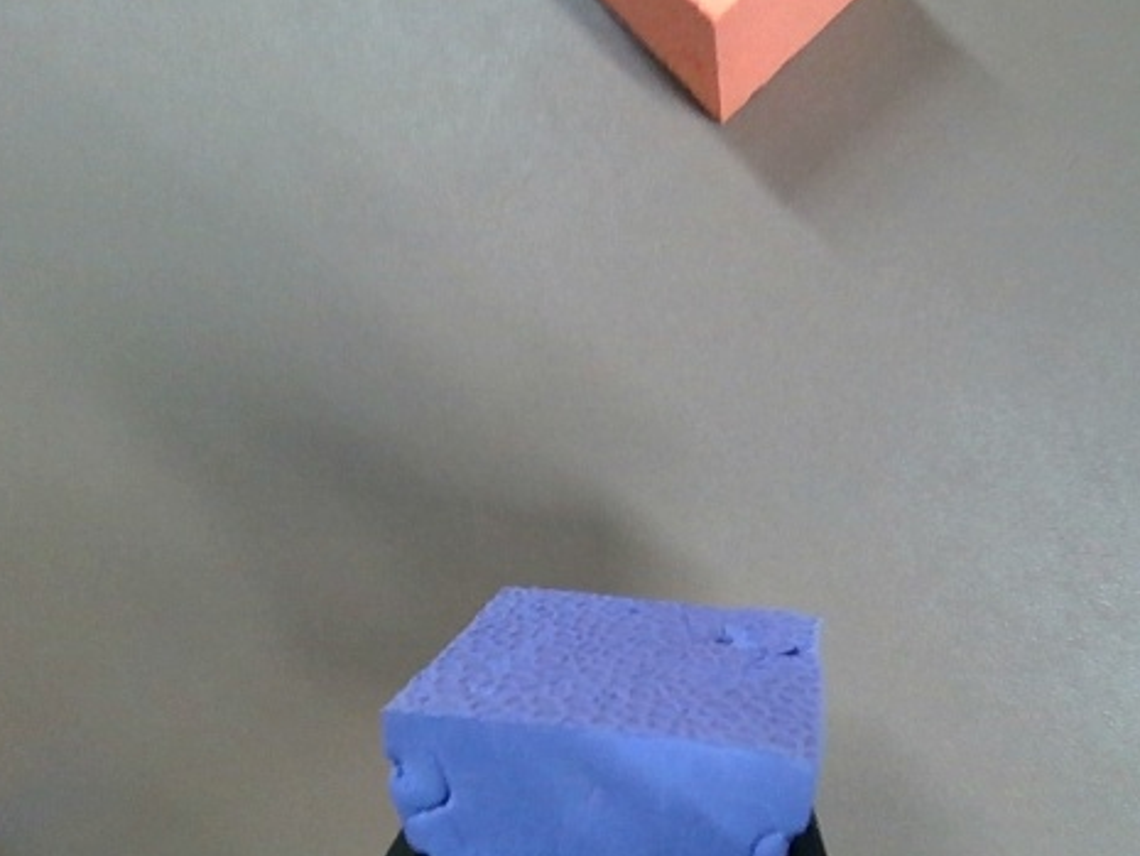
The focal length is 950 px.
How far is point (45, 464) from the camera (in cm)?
27.8
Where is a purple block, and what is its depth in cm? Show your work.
Location: (604, 759)
Edges: (408, 830), (800, 830)
Size in pixels = 800 - 408 = 392 px
Real size ≈ 5.3 cm
Distance from the camera = focal length × real size / size in pixels = 950 × 5.3 / 392 = 12.8 cm
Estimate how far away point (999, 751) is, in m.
0.26
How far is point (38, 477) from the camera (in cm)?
27.8
